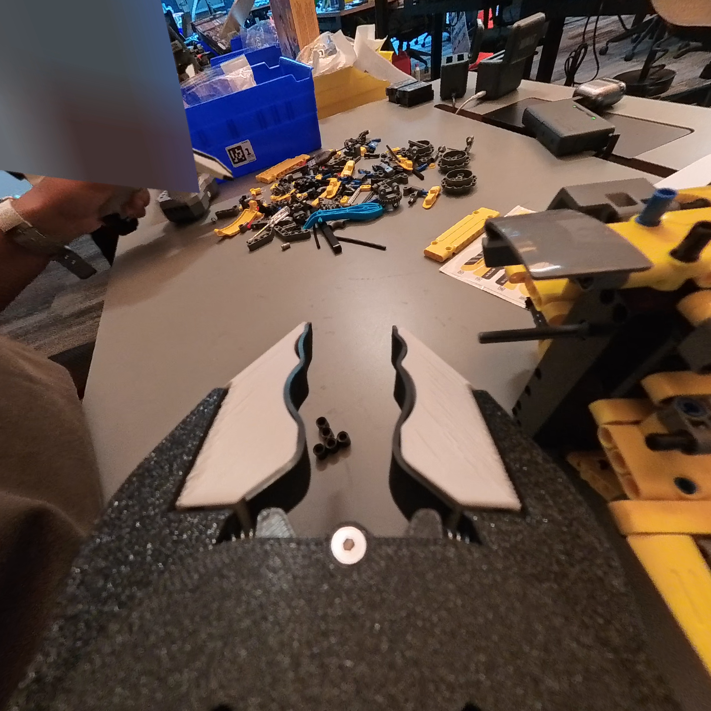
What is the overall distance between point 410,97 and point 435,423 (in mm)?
709

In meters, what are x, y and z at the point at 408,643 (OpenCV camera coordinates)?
(0.007, 0.040, 0.041)

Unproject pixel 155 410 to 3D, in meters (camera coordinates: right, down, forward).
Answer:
(-0.154, 0.042, 0.229)

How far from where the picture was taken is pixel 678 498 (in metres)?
0.084

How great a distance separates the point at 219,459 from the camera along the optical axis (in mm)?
71

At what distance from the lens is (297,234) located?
0.343m

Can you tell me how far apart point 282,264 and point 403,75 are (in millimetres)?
613

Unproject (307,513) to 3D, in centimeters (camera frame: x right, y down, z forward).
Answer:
(-2.6, 8.8, 16.6)

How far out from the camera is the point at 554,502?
0.063 m

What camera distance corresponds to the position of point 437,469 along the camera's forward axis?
6.9cm

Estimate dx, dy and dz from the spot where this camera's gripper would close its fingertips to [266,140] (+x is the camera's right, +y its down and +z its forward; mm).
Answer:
(-144, -333, 330)

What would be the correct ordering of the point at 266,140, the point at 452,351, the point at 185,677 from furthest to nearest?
the point at 266,140 → the point at 452,351 → the point at 185,677

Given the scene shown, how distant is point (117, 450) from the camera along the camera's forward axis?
21.2 centimetres

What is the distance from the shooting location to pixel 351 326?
249 mm

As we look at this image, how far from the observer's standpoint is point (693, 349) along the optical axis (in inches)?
2.99

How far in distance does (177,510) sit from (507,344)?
21.2 centimetres

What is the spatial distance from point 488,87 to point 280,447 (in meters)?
0.696

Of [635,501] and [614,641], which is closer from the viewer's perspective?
[614,641]

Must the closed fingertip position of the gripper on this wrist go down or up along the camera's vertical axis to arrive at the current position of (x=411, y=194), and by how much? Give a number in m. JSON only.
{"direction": "up", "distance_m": 0.176}

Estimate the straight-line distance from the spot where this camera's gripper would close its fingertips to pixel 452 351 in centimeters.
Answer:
9.5

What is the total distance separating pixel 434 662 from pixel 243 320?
0.273 m

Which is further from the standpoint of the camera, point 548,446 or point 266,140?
point 266,140

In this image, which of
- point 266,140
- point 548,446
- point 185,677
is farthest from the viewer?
point 266,140

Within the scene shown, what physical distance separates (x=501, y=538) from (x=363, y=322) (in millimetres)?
204

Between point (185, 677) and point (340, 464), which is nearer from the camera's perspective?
point (185, 677)

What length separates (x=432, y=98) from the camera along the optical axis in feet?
1.913

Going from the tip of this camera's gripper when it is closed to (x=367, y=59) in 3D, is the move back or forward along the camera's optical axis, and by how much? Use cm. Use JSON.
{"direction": "forward", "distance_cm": 47.1}
